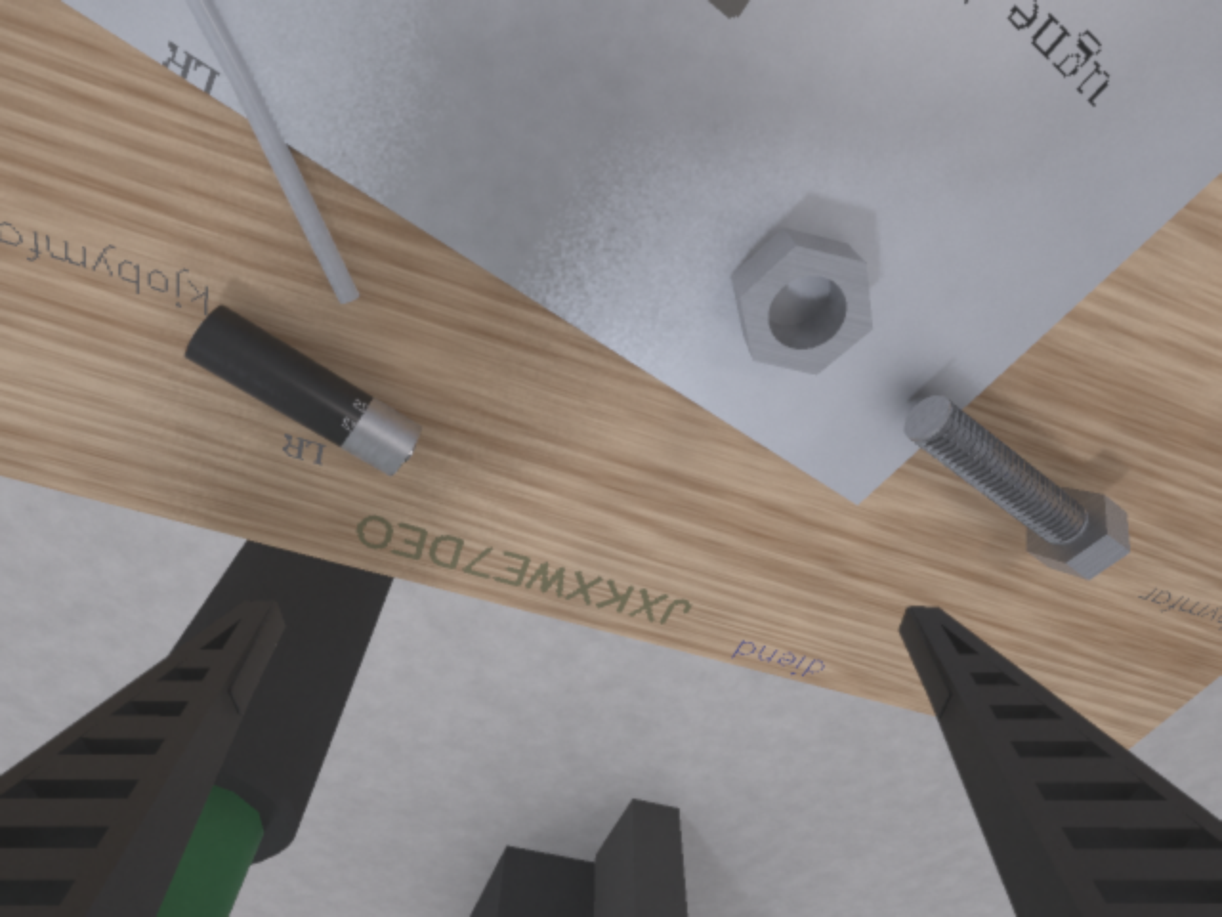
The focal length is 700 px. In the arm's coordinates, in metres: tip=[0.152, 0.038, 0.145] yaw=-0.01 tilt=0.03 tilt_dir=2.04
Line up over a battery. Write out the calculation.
Battery: at (302, 390)
Spot straight below the gripper: (602, 358)
Error right in the picture ≈ -0.084 m
Error up in the picture ≈ -0.004 m
Picture right, in the arm's axes = (cos(yaw), sin(yaw)) = (cos(-0.01), sin(-0.01)) = (1.000, -0.010)
Picture up, in the arm's axes = (-sin(yaw), cos(yaw)) = (0.010, 1.000)
Move = error right × picture right + error up × picture up = -0.084 × (1.000, -0.010) + (-0.004) × (0.010, 1.000) = (-0.084, -0.003) m
Goal = tip + move = (0.152, 0.038) + (-0.084, -0.003) = (0.068, 0.035) m
Length of the move = √((-0.084)² + (-0.003)²) = 0.084 m
Lined up before the move (within 0.02 m)? 0.084 ≥ 0.02, so no
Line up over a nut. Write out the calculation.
Nut: at (825, 325)
Spot straight below the gripper: (602, 358)
Error right in the picture ≈ 0.062 m
Error up in the picture ≈ 0.018 m
Picture right, in the arm's axes = (cos(yaw), sin(yaw)) = (cos(-0.01), sin(-0.01)) = (1.000, -0.010)
Picture up, in the arm's axes = (-sin(yaw), cos(yaw)) = (0.010, 1.000)
Move = error right × picture right + error up × picture up = 0.062 × (1.000, -0.010) + 0.018 × (0.010, 1.000) = (0.062, 0.017) m
Goal = tip + move = (0.152, 0.038) + (0.062, 0.017) = (0.214, 0.055) m
Length of the move = √(0.062² + 0.017²) = 0.064 m
Lined up before the move (within 0.02 m)? 0.064 ≥ 0.02, so no
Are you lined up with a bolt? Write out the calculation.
Bolt: at (1056, 516)
Spot straight below the gripper: (602, 358)
Error right in the picture ≈ 0.140 m
Error up in the picture ≈ -0.039 m
Picture right, in the arm's axes = (cos(yaw), sin(yaw)) = (cos(-0.01), sin(-0.01)) = (1.000, -0.010)
Picture up, in the arm's axes = (-sin(yaw), cos(yaw)) = (0.010, 1.000)
Move = error right × picture right + error up × picture up = 0.140 × (1.000, -0.010) + (-0.039) × (0.010, 1.000) = (0.140, -0.040) m
Goal = tip + move = (0.152, 0.038) + (0.140, -0.040) = (0.292, -0.002) m
Length of the move = √(0.140² + (-0.040)²) = 0.146 m
Lined up (within 0.02 m)? 0.146 ≥ 0.02, so no
